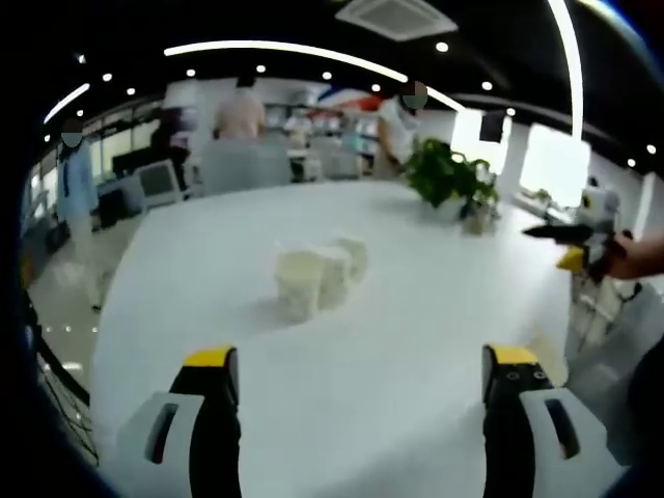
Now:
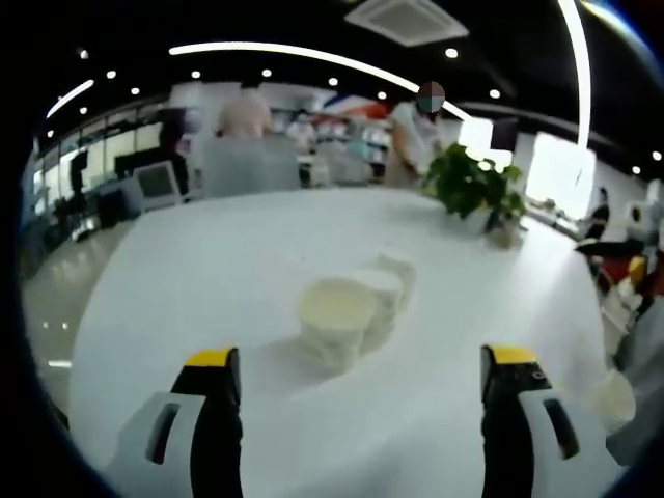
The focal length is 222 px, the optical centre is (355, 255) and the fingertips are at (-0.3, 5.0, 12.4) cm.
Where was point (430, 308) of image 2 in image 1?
[390, 281]
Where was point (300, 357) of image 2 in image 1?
[275, 311]
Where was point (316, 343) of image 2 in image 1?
[285, 294]
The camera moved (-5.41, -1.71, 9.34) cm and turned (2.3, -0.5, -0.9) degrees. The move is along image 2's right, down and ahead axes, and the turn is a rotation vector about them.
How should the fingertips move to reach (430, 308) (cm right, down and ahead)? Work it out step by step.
In image 1: (390, 281)
Lens distortion: too large to triangulate
Depth: about 33.2 cm
Right of the camera: about 11.9 cm
Down from the camera: about 8.4 cm
From the fingertips = (right, down, depth) - fingertips = (11.9, 8.4, 33.2) - (-0.3, 5.0, 12.4) = (12.2, 3.4, 20.8) cm
Between the fingers? no
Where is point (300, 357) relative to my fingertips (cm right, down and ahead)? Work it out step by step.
In image 1: (275, 311)
Lens distortion: too large to triangulate
Depth: about 22.6 cm
Right of the camera: about -6.2 cm
Down from the camera: about 11.5 cm
From the fingertips = (right, down, depth) - fingertips = (-6.2, 11.5, 22.6) - (-0.3, 5.0, 12.4) = (-5.9, 6.5, 10.2) cm
Between the fingers? no
